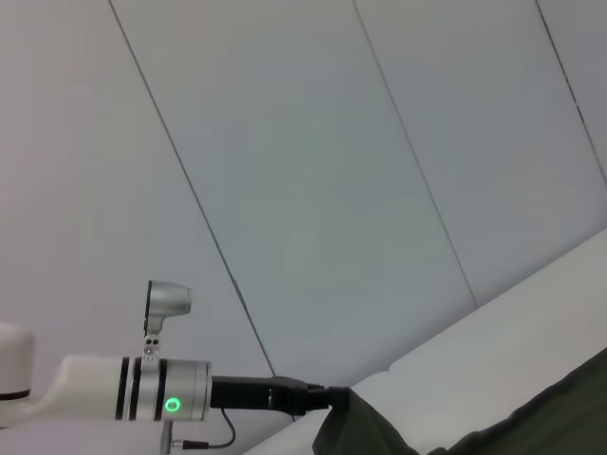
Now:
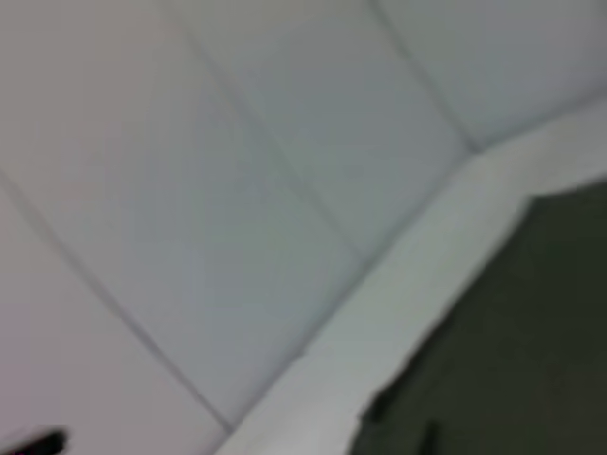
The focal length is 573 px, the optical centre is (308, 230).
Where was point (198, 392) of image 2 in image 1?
[255, 368]
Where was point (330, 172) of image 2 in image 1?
[443, 188]
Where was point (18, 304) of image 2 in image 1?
[113, 230]
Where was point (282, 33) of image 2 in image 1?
[433, 36]
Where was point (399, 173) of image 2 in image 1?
[514, 209]
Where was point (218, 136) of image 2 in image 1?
[342, 122]
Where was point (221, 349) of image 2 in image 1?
[288, 332]
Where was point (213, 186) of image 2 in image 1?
[324, 169]
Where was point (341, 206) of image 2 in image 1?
[445, 225]
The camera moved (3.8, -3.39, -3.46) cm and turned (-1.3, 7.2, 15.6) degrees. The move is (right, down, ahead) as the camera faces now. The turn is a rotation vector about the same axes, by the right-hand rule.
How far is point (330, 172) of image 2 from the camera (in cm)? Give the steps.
In image 1: (443, 188)
Lens distortion: small
Corrected for the turn = (443, 188) rotated by (1.3, -7.2, -15.6) degrees = (352, 151)
Shift in x = 352 - 330 = 22 px
Pixels from centre = 352 - 308 = 44 px
Depth = (focal length × move right - pixels from centre × move ahead) / shift = (573 × 3.8 - 44 × (-3.46)) / 22 = (2177.4 - (-152.24)) / 22 = 2329.64 / 22 = 105.9 cm
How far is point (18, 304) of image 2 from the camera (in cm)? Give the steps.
In image 1: (113, 230)
Lens distortion: small
Corrected for the turn = (113, 230) rotated by (1.3, -7.2, -15.6) degrees = (36, 282)
Shift in y = 282 - 304 = -22 px
Pixels from centre = 282 - 230 = 52 px
Depth = (focal length × move down - pixels from centre × move ahead) / shift = (573 × (-3.39) - 52 × (-3.46)) / (-22) = (-1942.47 - (-179.92)) / (-22) = -1762.55 / (-22) = 80.1 cm
